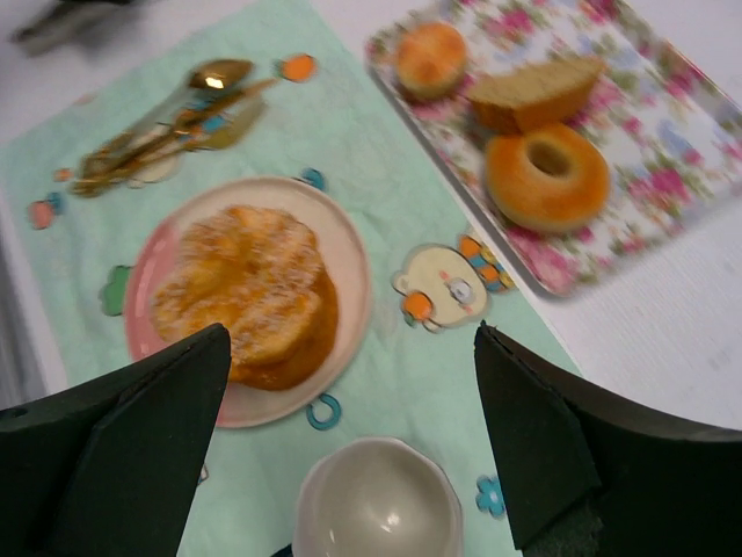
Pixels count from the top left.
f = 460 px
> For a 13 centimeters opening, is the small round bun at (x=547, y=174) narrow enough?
yes
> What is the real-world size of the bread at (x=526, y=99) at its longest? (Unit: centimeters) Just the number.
9.6
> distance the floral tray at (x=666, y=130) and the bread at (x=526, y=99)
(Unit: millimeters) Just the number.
133
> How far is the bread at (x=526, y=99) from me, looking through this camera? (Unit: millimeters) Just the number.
327
